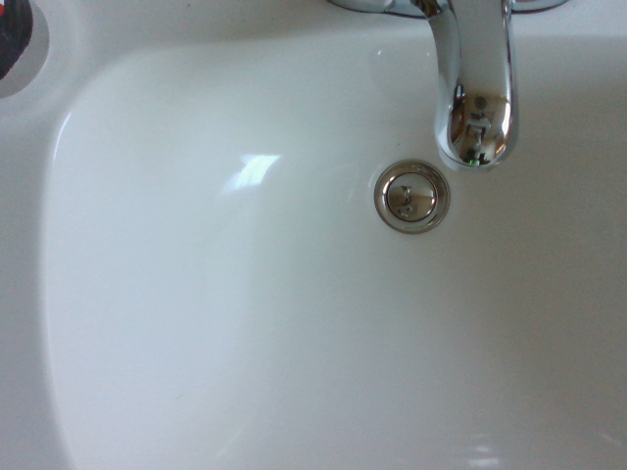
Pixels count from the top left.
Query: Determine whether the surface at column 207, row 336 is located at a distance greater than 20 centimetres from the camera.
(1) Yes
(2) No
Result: (1)
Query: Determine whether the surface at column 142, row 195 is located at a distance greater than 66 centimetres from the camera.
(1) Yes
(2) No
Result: (2)
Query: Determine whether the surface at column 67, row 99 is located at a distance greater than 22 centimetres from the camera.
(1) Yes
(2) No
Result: (1)
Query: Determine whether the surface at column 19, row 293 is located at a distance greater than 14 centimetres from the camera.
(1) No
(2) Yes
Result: (2)
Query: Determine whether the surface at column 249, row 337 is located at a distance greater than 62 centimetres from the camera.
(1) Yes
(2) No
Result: (2)
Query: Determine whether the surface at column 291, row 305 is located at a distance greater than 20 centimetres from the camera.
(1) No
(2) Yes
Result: (2)
